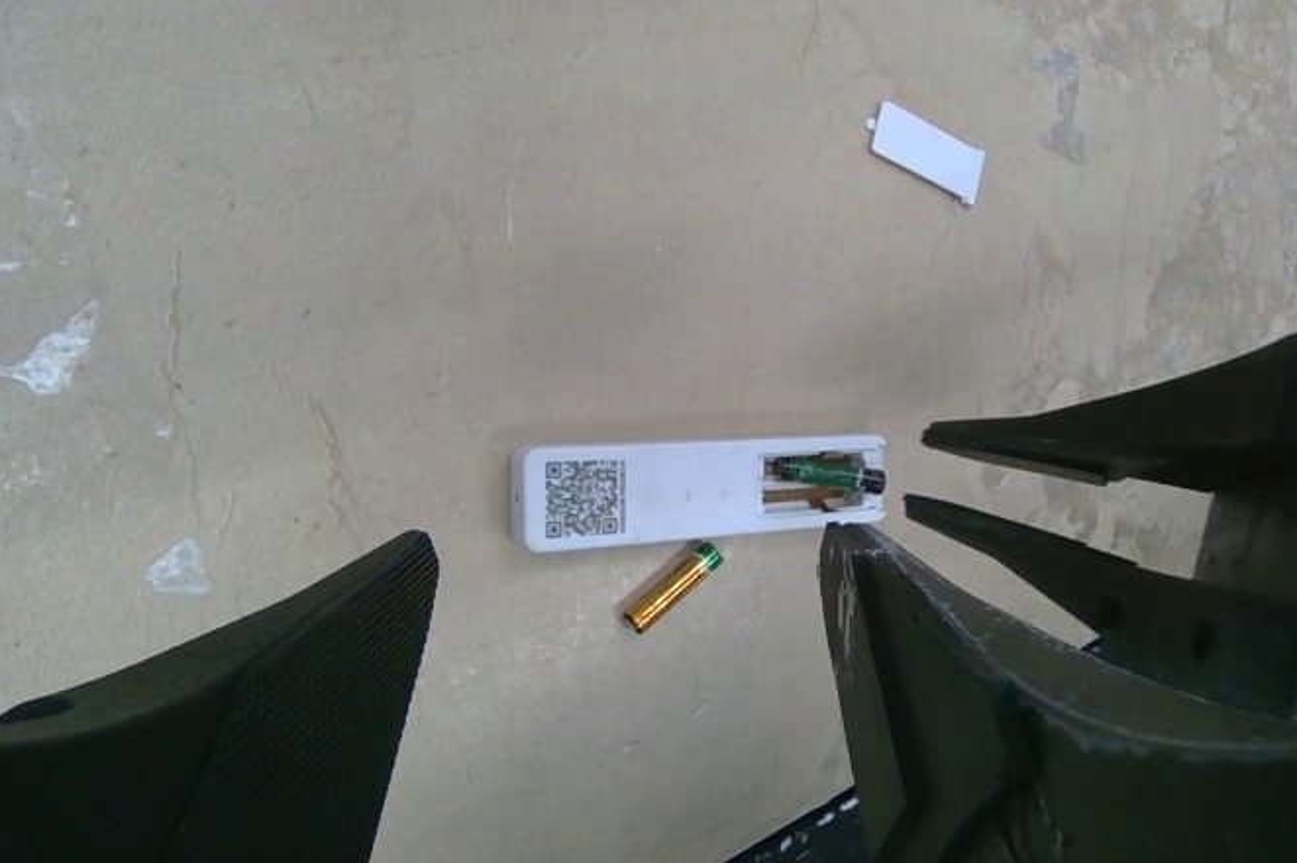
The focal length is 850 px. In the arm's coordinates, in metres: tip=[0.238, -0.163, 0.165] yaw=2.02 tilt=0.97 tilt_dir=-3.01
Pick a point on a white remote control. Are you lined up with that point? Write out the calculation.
White remote control: at (664, 497)
Spot straight below the gripper: (470, 492)
Error right in the picture ≈ 0.064 m
Error up in the picture ≈ -0.002 m
Picture right, in the arm's axes = (cos(yaw), sin(yaw)) = (cos(2.02), sin(2.02)) = (-0.434, 0.901)
Picture up, in the arm's axes = (-sin(yaw), cos(yaw)) = (-0.901, -0.434)
Move = error right × picture right + error up × picture up = 0.064 × (-0.434, 0.901) + (-0.002) × (-0.901, -0.434) = (-0.026, 0.059) m
Target = tip + move = (0.238, -0.163) + (-0.026, 0.059) = (0.212, -0.104) m
Length of the move = √((-0.026)² + 0.059²) = 0.064 m
Lined up (within 0.02 m)? 0.064 ≥ 0.02, so no
